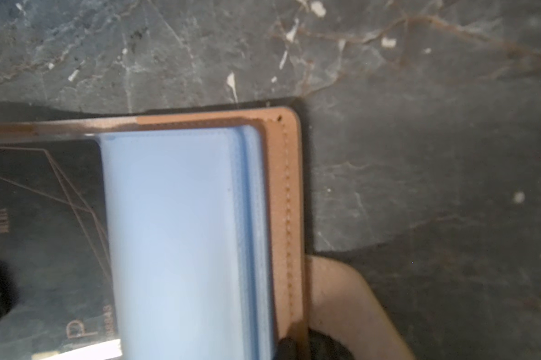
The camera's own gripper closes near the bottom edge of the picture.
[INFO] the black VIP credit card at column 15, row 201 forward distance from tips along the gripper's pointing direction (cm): 2.8
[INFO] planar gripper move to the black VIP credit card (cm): left by 9.6, up by 3.4
